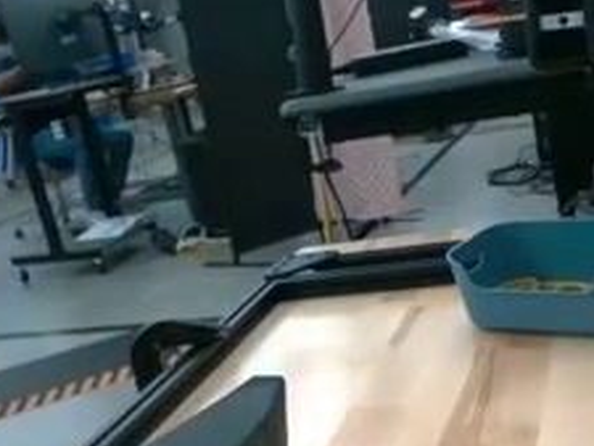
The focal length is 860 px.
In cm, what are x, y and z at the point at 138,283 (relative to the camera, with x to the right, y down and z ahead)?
(-75.2, 29.7, 424.6)

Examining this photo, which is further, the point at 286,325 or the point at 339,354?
the point at 286,325

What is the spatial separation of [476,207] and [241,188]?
1.167 m

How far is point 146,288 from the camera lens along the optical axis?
4.167 m

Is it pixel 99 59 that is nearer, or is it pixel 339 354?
pixel 339 354

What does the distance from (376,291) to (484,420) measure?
289 millimetres

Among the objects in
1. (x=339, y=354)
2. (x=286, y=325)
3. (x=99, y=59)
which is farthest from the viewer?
(x=99, y=59)

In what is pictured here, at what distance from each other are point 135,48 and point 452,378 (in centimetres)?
484.8

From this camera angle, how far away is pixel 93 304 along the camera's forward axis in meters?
4.061

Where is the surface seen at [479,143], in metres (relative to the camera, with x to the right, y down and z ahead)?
(1.237, -0.534, 5.706)

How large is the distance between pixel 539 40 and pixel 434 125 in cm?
56.1

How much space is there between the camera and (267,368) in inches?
26.51

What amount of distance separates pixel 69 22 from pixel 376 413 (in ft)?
14.638

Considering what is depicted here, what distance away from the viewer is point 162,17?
16.864ft

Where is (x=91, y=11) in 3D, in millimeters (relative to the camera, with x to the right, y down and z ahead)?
(-1076, -1119, 4748)

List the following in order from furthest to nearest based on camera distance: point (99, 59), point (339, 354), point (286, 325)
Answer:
point (99, 59) > point (286, 325) > point (339, 354)

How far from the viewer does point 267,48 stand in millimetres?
3670

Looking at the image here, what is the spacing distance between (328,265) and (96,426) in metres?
2.112

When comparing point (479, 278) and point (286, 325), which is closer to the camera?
point (479, 278)

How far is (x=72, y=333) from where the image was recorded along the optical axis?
147.20 inches

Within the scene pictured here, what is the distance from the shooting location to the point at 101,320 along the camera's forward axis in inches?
149.67

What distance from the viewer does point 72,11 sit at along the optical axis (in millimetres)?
4688

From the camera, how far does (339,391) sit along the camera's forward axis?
60.1cm
